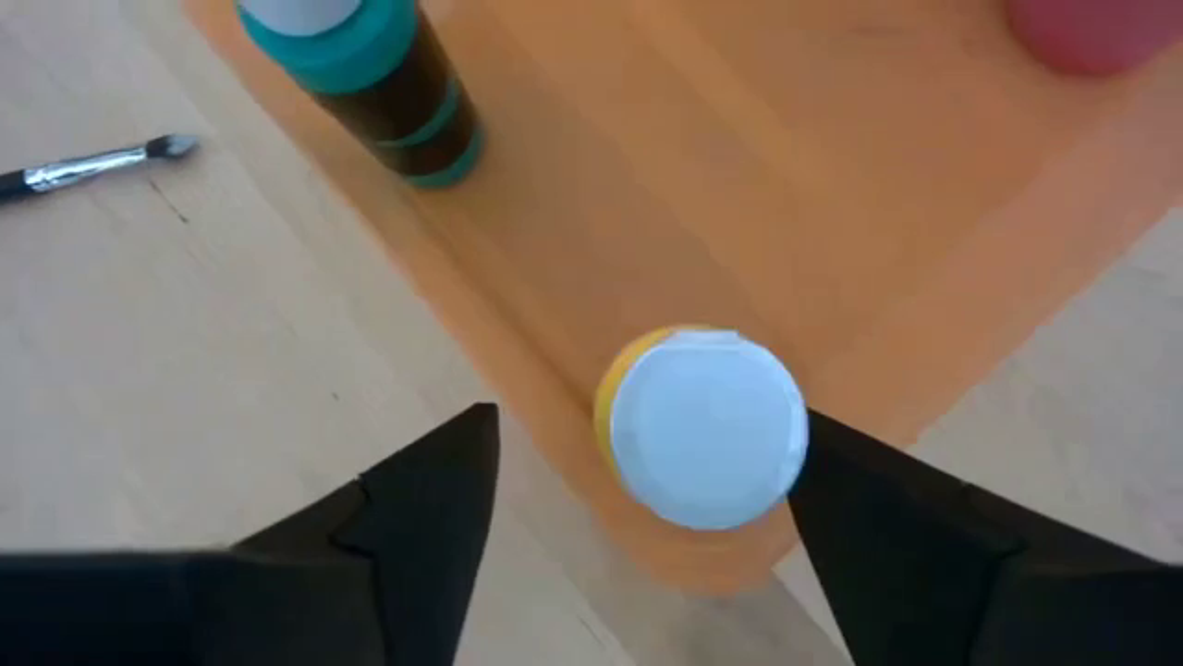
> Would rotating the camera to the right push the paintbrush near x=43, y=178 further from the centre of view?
yes
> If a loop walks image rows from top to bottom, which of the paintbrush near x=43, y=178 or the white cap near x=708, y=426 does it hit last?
the white cap
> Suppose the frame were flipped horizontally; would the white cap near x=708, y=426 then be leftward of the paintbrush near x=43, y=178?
yes
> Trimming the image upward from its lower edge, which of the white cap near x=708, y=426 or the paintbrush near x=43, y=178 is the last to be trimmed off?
the paintbrush
